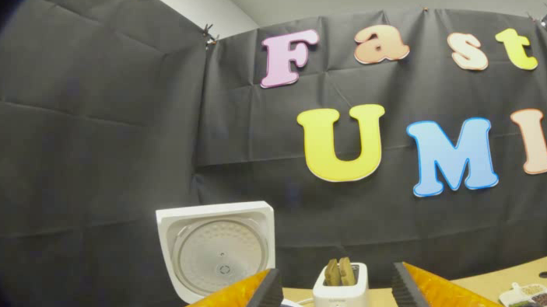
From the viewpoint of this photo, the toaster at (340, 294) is 48.2 centimetres away.
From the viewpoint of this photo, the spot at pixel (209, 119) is 124.1 centimetres away.
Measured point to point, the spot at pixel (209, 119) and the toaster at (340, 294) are 106.2 centimetres apart.
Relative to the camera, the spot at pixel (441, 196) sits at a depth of 72.6 centimetres.
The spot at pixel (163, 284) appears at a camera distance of 84.4 centimetres.
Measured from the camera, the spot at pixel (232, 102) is 120.9 centimetres away.
